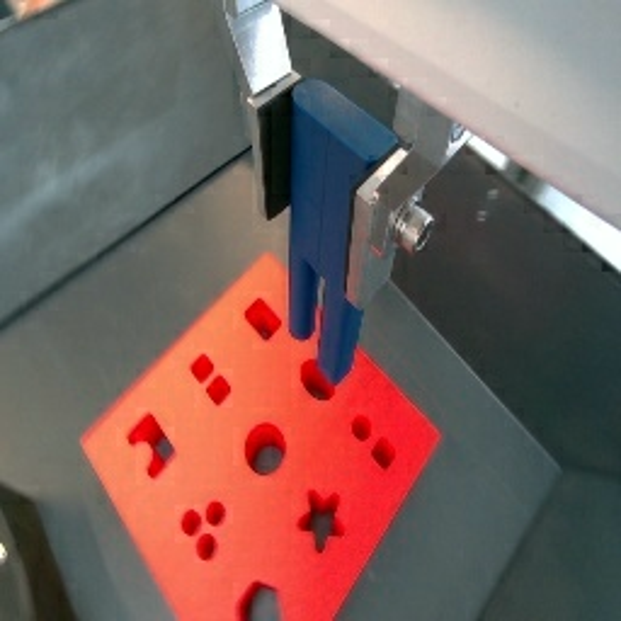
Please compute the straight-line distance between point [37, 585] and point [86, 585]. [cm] 4.4
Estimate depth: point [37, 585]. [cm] 29.8
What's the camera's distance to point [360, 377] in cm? 36.4
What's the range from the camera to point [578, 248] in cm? 31.3
